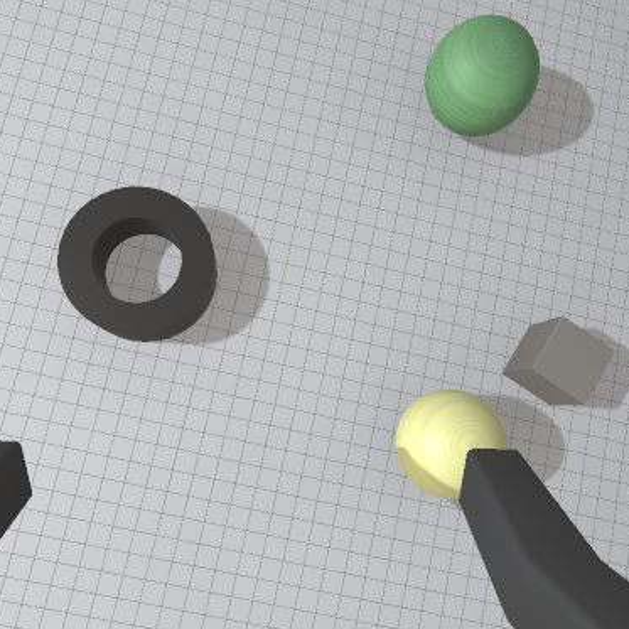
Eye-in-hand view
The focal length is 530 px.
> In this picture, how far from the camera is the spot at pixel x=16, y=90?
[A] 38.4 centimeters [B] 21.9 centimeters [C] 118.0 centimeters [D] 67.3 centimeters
[B] 21.9 centimeters
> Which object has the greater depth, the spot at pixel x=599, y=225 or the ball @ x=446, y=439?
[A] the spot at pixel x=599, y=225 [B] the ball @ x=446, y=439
[A] the spot at pixel x=599, y=225
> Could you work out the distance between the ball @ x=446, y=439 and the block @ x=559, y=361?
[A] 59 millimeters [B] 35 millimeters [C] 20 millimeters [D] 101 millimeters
[A] 59 millimeters
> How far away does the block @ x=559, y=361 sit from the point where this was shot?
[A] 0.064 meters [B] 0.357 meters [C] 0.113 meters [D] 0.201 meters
[D] 0.201 meters
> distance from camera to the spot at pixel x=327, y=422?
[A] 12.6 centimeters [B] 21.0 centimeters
[B] 21.0 centimeters
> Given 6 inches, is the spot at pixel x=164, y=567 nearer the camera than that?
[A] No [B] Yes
[A] No
